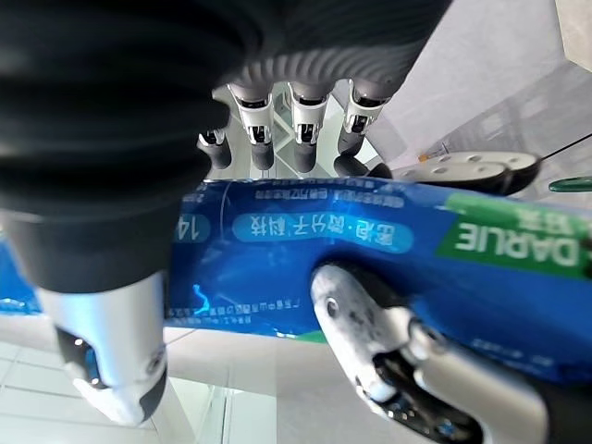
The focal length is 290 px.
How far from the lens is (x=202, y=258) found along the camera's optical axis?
9.2cm

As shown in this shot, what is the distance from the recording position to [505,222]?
8.3 cm

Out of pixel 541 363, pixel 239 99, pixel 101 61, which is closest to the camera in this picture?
pixel 101 61

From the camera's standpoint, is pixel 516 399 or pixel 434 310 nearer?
pixel 516 399

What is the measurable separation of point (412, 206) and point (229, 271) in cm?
5.9

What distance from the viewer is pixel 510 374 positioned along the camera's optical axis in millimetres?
54

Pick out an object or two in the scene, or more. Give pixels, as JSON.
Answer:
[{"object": "tube", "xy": [369, 240]}]

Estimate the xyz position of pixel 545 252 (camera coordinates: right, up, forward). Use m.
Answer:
(0.071, -0.004, 0.078)

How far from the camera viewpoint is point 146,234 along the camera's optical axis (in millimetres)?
61

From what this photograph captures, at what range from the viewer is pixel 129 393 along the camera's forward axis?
7.1 centimetres

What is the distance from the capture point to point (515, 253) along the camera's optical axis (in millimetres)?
80

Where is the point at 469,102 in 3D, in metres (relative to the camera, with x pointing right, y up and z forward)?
(0.320, 0.231, 0.499)

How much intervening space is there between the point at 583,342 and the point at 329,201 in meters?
0.07

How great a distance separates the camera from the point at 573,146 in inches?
21.63

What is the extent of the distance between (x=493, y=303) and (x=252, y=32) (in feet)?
0.29

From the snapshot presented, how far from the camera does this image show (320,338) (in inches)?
3.62

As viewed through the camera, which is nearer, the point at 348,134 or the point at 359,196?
the point at 359,196
